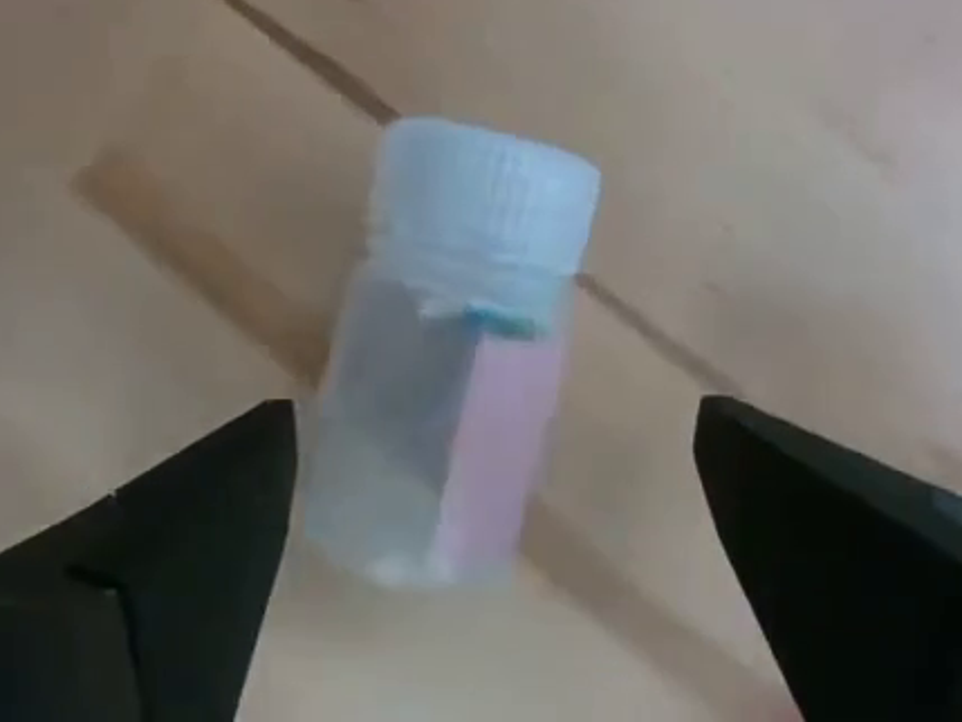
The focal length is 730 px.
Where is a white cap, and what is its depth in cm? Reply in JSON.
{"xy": [485, 196], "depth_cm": 10.5}
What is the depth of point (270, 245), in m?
0.127
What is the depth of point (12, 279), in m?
0.134
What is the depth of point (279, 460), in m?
0.095
